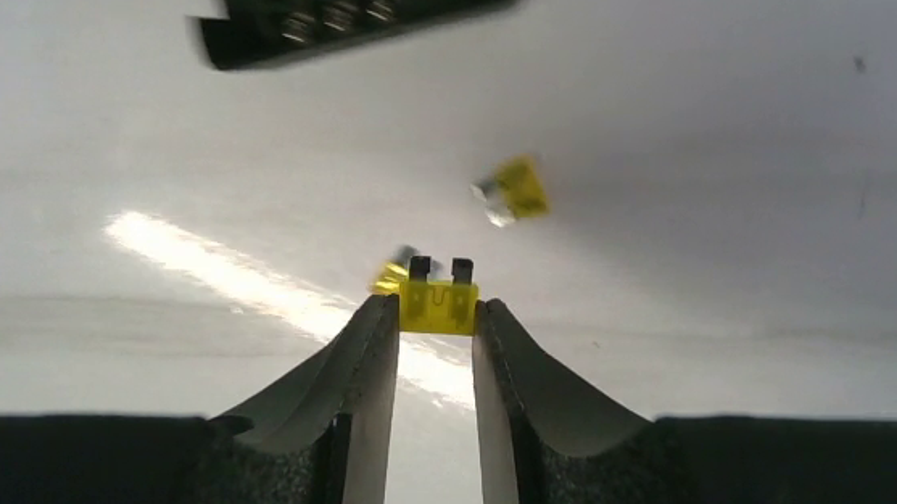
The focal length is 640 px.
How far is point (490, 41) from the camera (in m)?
0.189
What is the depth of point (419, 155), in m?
0.199
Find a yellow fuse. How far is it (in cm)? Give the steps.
Pixel: (434, 306)
Edges: (436, 332), (439, 282)
Size in the image = sqrt((439 - 436)^2 + (332 - 282)^2) = 50 px
True size ≈ 1.2 cm
Depth = focal length * true size / size in the image = 640 * 1.2 / 50 = 15.4 cm
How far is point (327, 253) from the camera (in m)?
0.210
